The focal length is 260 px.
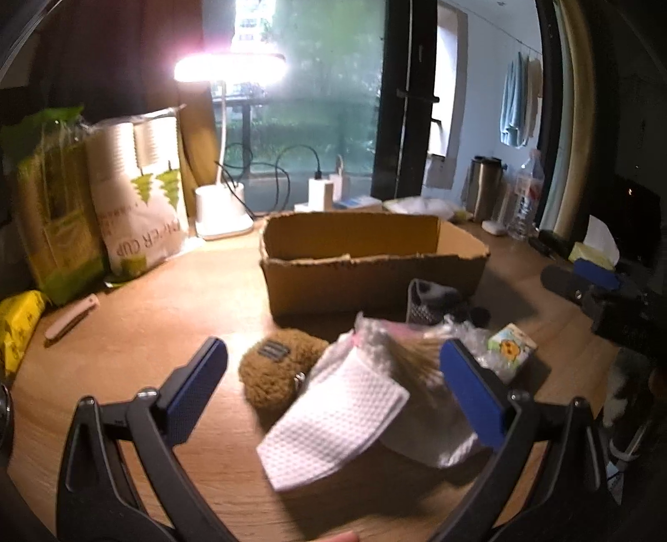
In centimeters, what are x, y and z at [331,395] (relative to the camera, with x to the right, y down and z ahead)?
(0.0, 8.4, 15.5)

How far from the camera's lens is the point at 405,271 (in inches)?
9.43

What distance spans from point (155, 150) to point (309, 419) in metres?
0.352

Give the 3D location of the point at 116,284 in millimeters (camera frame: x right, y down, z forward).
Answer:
(-290, 21, 254)

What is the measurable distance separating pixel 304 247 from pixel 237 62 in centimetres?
27.5

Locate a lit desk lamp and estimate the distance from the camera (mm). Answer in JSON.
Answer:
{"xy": [225, 208], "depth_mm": 412}

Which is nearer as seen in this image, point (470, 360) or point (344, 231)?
point (470, 360)

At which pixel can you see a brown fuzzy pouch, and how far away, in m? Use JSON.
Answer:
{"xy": [279, 367], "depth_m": 0.168}

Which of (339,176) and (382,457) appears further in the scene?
(339,176)

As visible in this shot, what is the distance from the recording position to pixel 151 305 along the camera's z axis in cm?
24.0

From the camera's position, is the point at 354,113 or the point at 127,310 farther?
the point at 354,113

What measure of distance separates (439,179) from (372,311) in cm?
227.9

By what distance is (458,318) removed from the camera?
0.206m

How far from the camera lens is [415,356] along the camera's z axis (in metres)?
0.156

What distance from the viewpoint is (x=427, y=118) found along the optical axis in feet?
1.847

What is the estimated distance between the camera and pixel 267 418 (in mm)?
158

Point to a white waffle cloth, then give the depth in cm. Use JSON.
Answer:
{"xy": [333, 421], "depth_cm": 13.5}

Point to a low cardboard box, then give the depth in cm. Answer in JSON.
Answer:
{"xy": [375, 267], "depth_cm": 22.9}

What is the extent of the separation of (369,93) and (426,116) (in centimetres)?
16.4

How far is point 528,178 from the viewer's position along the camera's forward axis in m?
0.417

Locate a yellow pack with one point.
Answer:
[18,329]

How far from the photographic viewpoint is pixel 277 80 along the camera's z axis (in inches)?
18.35

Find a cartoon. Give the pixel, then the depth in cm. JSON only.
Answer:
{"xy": [510, 346], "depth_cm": 19.1}
